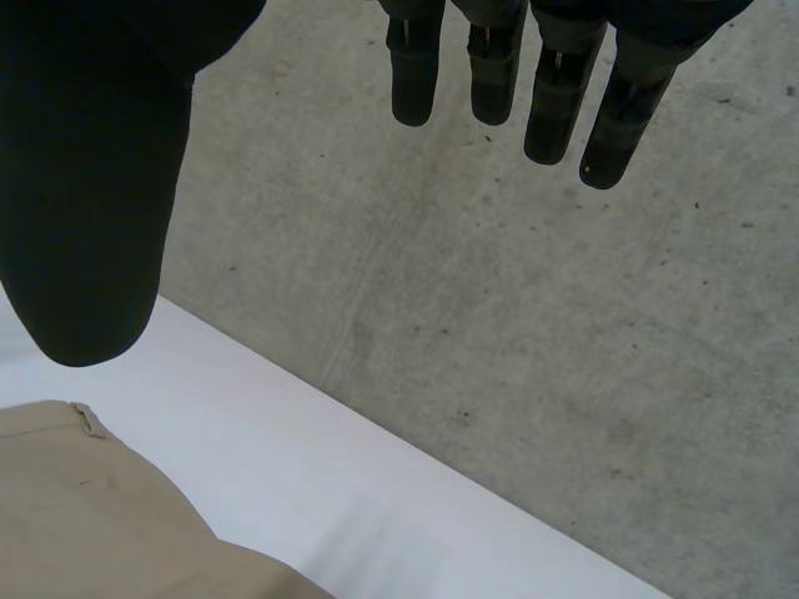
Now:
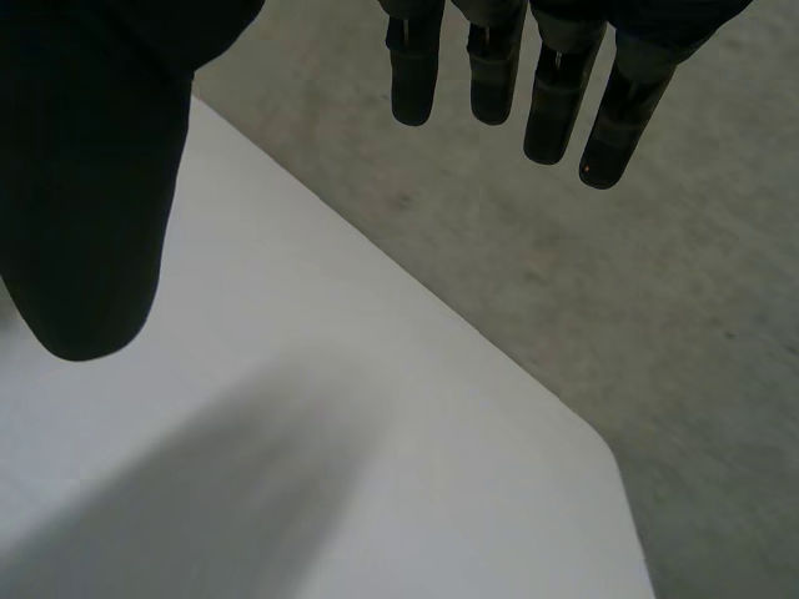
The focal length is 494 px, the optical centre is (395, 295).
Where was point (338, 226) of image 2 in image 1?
[408, 458]
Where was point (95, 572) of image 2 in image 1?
out of view
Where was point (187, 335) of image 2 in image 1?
out of view
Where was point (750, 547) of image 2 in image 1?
out of view
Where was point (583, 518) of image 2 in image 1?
out of view
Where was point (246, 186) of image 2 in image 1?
[316, 449]
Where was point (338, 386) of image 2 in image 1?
out of view
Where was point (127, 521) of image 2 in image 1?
out of view
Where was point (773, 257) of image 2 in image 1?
out of view
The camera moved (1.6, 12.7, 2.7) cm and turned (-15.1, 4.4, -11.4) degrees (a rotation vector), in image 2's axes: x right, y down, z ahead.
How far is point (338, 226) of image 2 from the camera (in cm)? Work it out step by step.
In image 1: (408, 458)
Lens distortion: small
With the camera's turn undone = (408, 458) rotated by (15.1, -4.4, 11.4) degrees = (352, 319)
Shift in y = 319 - 226 = 93 px
Pixels from centre = 319 - 295 = 24 px
Depth = (focal length * move down - pixels from centre * move ahead) / shift = (494 * 12.7 - 24 * 2.7) / 93 = (6273.8 - 64.8) / 93 = 6209 / 93 = 66.8 cm
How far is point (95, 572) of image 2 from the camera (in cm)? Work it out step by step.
In image 1: out of view, so can't triangulate
Depth by eye: about 18.6 cm
